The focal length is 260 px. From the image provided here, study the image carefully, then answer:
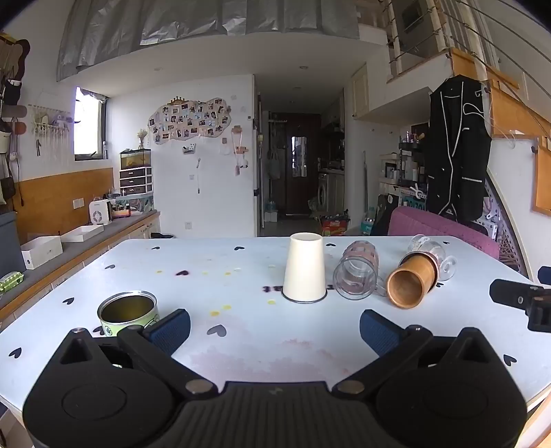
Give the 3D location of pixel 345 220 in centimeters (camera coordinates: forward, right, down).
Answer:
(276.4, 78.7, -33.4)

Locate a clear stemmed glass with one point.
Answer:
(437, 253)

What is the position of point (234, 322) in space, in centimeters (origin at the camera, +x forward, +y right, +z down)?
(37.0, -6.0, 10.6)

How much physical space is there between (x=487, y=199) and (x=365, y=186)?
1.76 m

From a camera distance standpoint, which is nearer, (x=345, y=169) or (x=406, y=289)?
(x=406, y=289)

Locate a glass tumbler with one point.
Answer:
[358,274]

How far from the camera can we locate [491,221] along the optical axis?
2.443 ft

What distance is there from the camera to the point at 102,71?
1437 millimetres

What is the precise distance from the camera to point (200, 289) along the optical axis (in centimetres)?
46.7

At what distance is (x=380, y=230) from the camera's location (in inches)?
79.19

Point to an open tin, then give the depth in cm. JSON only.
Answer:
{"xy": [127, 312], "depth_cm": 27.2}

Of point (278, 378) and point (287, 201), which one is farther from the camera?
point (287, 201)

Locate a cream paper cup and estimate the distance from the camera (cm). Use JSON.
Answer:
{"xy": [304, 269], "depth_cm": 41.4}

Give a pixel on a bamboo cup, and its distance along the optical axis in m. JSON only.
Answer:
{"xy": [412, 283], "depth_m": 0.412}

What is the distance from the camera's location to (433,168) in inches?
40.67

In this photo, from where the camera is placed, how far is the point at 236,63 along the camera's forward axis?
1867 mm

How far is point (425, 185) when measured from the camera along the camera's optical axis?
53.40 inches

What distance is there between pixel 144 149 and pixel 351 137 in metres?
2.18

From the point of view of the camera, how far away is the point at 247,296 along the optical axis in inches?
17.50

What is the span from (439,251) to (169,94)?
2.84 meters

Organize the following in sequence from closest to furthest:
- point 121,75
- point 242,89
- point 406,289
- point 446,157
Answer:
point 406,289 < point 446,157 < point 121,75 < point 242,89

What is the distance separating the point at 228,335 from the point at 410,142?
1.78 m

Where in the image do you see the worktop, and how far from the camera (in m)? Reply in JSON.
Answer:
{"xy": [220, 248], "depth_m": 0.693}
